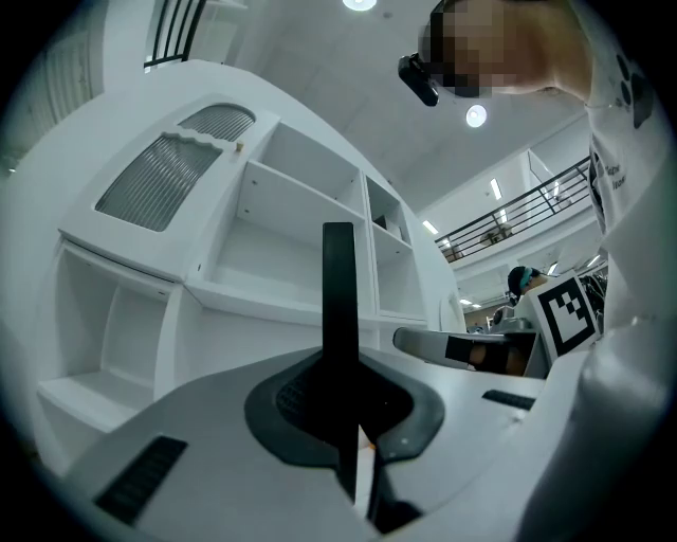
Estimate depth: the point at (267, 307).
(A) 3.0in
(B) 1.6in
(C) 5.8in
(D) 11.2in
(D)

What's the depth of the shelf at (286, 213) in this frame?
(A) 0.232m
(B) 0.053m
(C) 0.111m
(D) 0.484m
(D)

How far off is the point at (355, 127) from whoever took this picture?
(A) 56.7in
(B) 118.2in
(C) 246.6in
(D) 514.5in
(B)

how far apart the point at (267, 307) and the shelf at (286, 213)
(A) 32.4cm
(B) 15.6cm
(A)

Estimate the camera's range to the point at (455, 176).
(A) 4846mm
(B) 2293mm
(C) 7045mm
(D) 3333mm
(D)

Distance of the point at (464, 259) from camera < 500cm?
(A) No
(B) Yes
(B)

